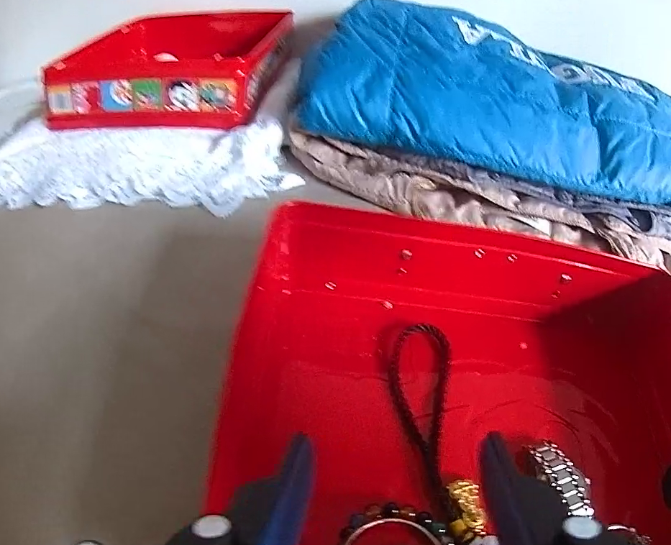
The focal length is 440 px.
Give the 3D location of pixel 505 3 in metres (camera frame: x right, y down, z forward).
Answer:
(0.205, -0.367, 0.478)

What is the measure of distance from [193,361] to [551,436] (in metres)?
0.205

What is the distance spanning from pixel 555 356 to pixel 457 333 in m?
0.069

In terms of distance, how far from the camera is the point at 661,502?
0.181 meters

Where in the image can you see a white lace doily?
[129, 175]

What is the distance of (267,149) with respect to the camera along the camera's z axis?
0.346m

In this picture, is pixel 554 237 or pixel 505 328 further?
pixel 554 237

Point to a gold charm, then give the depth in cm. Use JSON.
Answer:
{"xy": [464, 502], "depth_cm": 18.2}

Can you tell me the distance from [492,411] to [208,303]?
0.178 m

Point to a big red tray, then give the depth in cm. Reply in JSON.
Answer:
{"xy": [467, 283], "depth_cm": 26.1}

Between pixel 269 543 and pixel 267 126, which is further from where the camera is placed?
pixel 267 126

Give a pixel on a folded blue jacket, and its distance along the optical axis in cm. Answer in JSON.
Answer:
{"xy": [503, 96], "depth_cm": 31.9}

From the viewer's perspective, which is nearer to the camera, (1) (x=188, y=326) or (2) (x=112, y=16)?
(1) (x=188, y=326)

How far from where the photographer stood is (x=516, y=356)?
0.834 feet

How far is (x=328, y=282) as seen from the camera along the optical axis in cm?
26.8

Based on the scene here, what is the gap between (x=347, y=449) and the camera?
20.4 cm

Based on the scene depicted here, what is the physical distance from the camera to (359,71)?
1.063 ft

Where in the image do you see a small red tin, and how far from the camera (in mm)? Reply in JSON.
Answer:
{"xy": [165, 67], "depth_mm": 345}

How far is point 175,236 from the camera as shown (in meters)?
0.303

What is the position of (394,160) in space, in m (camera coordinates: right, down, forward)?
(0.046, -0.092, 0.353)

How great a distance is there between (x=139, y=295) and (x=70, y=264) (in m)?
0.071

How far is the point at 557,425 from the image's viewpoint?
0.724ft
